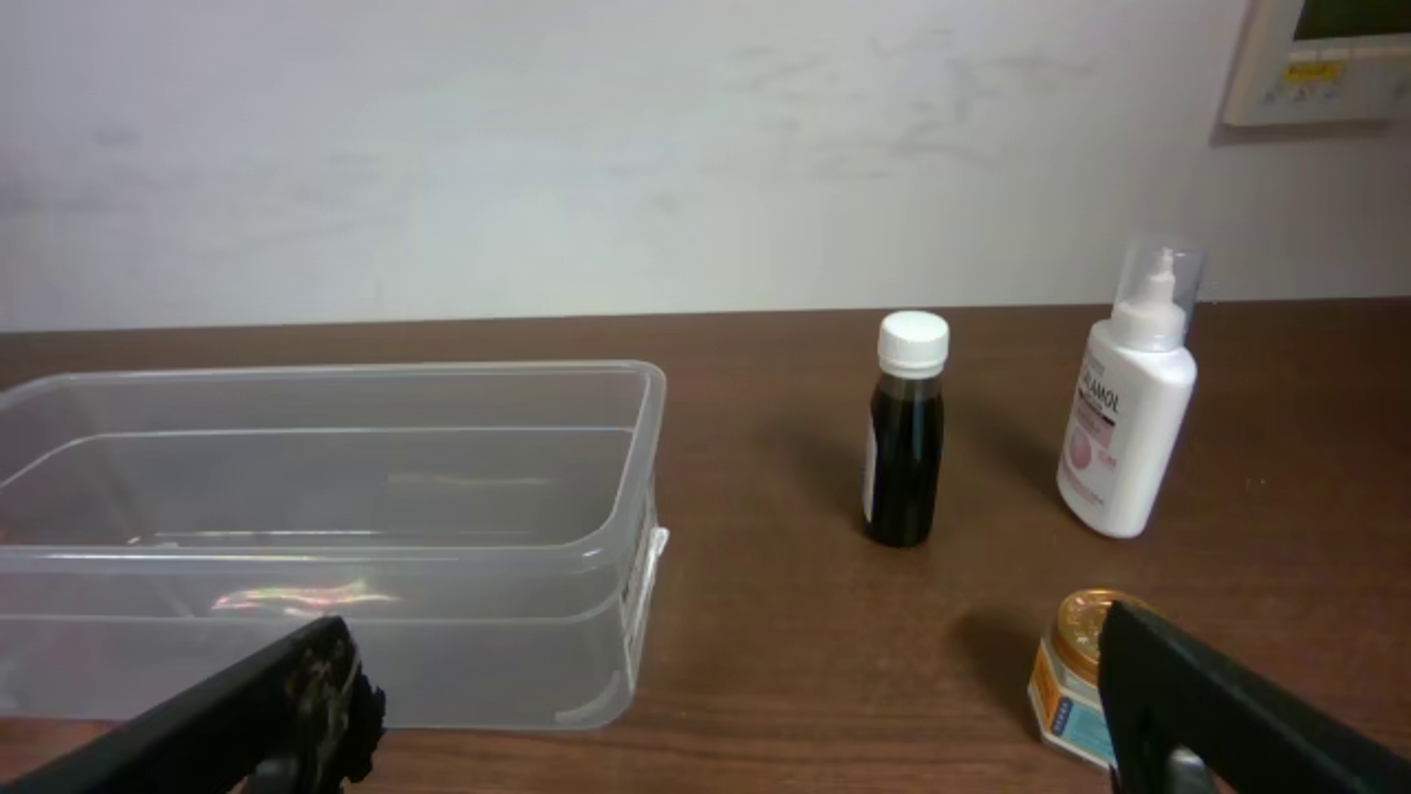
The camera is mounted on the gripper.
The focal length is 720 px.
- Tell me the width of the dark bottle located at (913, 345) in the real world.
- 0.032 meters
